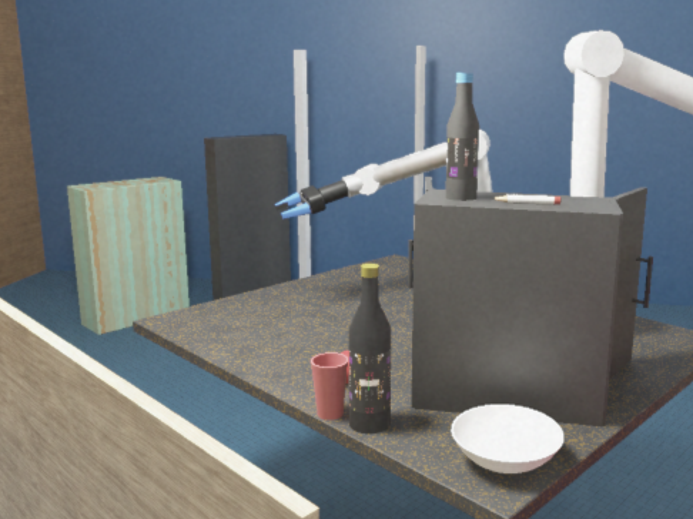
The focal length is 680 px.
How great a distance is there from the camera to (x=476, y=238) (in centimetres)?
119.0

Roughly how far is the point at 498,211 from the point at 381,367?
1.122 feet

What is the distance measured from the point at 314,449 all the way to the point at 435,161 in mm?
1421

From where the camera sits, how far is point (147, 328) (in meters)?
1.77

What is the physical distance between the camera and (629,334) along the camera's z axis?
1448 millimetres

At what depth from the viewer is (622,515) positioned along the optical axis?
84.16 inches

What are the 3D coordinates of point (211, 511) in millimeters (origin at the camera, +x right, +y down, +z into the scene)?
(-152, 290, 818)

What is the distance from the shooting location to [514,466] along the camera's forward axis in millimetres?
1036

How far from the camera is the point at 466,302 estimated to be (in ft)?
4.02

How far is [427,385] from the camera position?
4.233 feet

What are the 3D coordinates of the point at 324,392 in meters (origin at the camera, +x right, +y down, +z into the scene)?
(-0.037, 0.244, 1.263)

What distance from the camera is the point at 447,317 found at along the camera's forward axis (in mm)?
1244

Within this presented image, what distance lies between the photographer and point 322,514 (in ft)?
7.35

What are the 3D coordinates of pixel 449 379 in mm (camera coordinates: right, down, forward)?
(197, 228, 1274)
